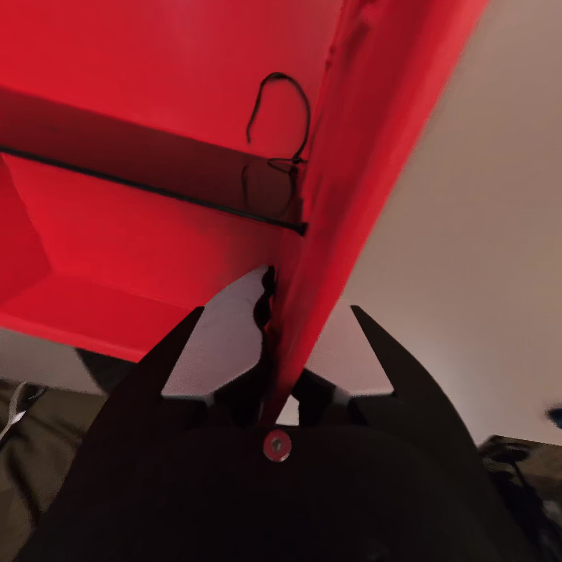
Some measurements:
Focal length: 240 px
Depth to the dark divider located at (146, 173), please. (Unit: cm) A rough figure will do.
approximately 10 cm
Tell me how far into the scene the red bin located at (331, 212) sits, measured from the camera. (Unit: cm) A rough figure will do.
approximately 6 cm
Depth check: which is nearer the camera, point (488, 160) or point (413, 94)?
point (413, 94)
Which is closer to where the photo was taken from, point (144, 200) or point (9, 126)?
point (9, 126)
Report the point-to-point distance between the dark divider located at (146, 173) and point (144, 200). (Unit: cm) A rough figure will do.
approximately 7 cm
What's the range from the camera to point (357, 278) (cm)? A rough figure will do.
approximately 17 cm
